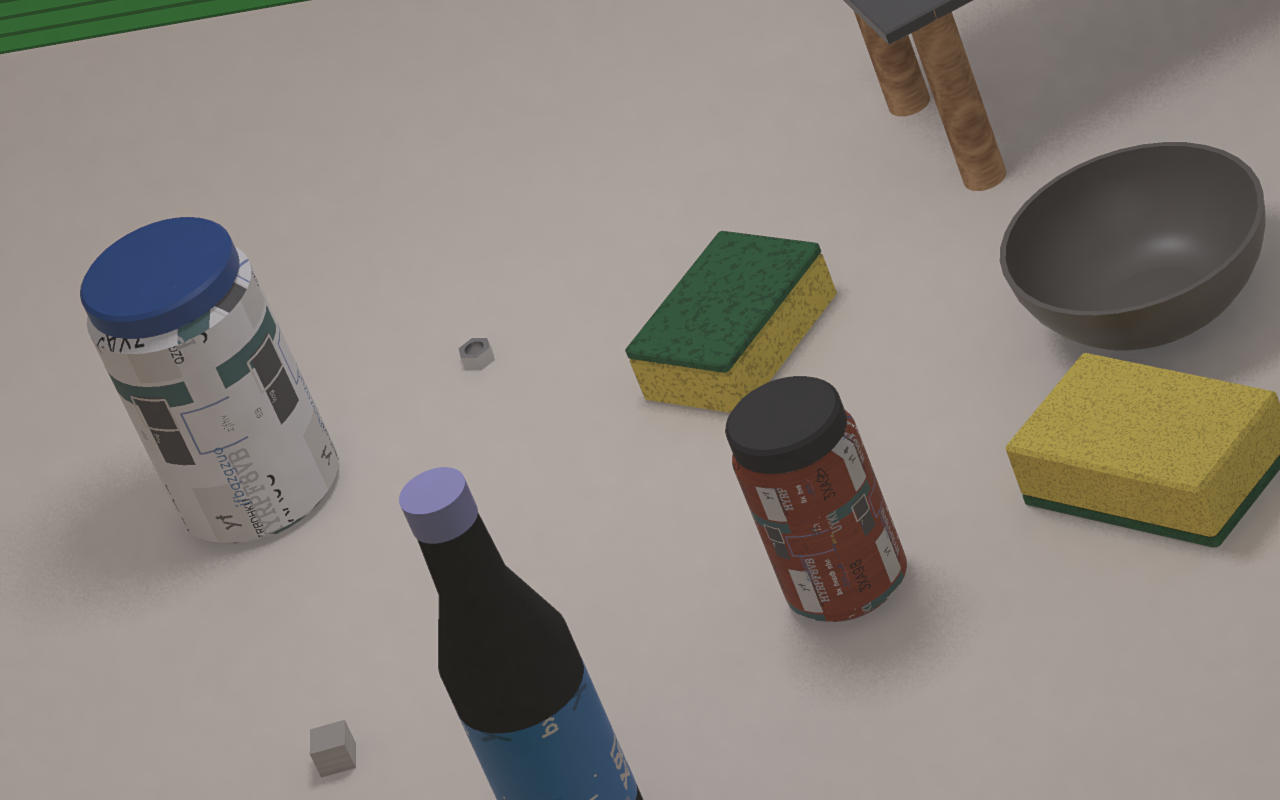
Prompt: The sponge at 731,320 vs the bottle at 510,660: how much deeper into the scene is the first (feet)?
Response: The sponge at 731,320 sits 1.1 feet further back.

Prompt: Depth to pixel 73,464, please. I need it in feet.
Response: It's about 8.8 feet away.

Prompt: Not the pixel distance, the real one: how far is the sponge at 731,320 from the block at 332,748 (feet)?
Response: About 1.0 feet, straight-line.

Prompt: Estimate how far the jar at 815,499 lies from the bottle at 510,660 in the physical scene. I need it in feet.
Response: Around 0.7 feet.

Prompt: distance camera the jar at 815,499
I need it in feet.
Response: 7.6 feet from the camera.

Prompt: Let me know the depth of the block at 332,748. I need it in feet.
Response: 7.9 feet, roughly.

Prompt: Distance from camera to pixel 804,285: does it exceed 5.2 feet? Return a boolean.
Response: true

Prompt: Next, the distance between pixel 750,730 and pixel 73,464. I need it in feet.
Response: About 1.6 feet, straight-line.

